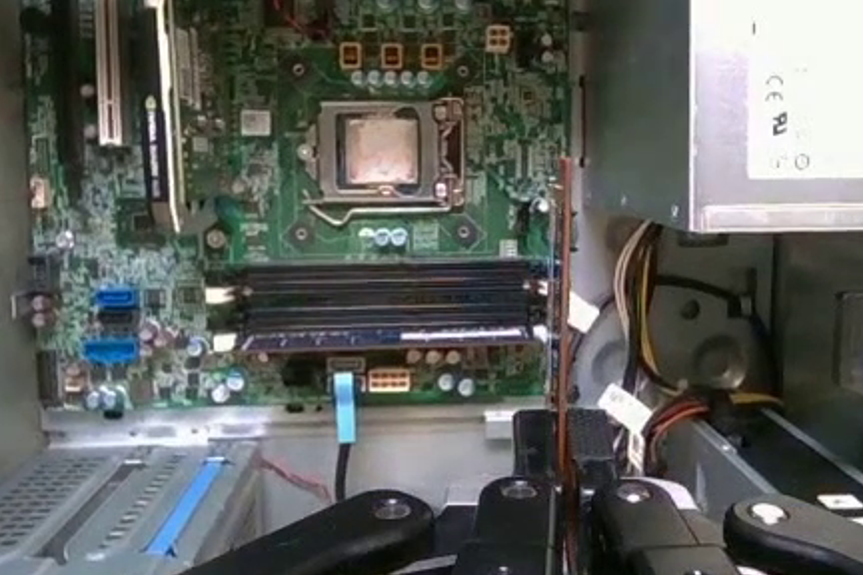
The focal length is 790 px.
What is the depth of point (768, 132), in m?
0.238
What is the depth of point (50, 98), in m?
0.351
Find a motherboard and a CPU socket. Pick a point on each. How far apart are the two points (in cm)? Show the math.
Motherboard: pixel (302, 114), depth ≈ 36.4 cm
CPU socket: pixel (372, 154), depth ≈ 36.3 cm
Offset across the image ≈ 3.7 cm
Depth offset = 36.4 − 36.3 = 0.1 cm
Distance = √(offset across the image² + depth offset²) = √(3.7² + 0.1²) = 3.7 cm
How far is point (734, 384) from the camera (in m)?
0.407
